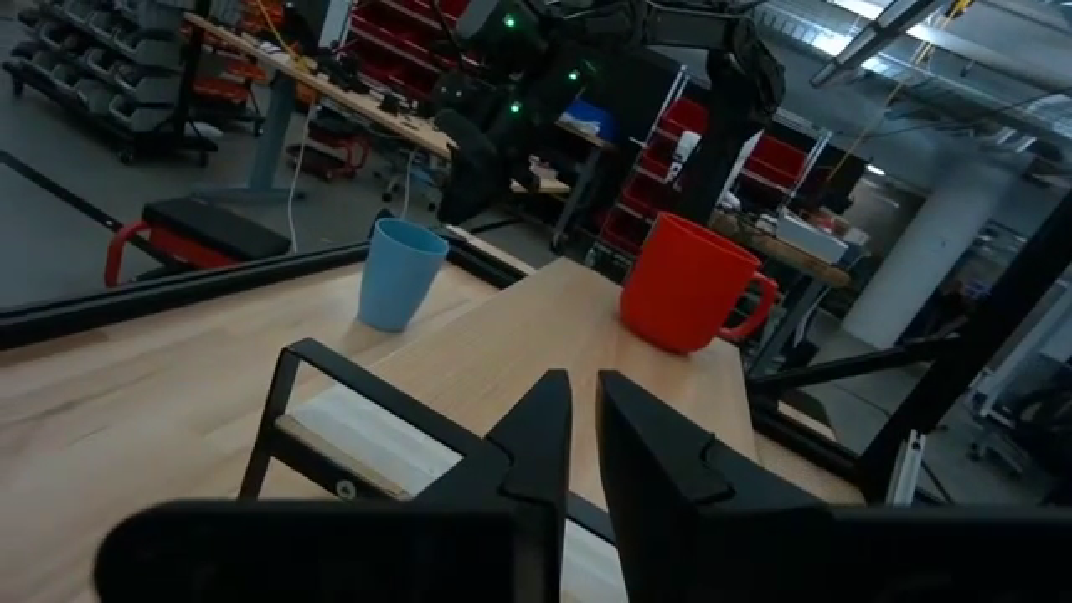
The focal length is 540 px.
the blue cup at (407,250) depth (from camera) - 554 millimetres
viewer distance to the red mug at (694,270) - 409 millimetres
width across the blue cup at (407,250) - 70 millimetres
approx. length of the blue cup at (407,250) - 121 millimetres
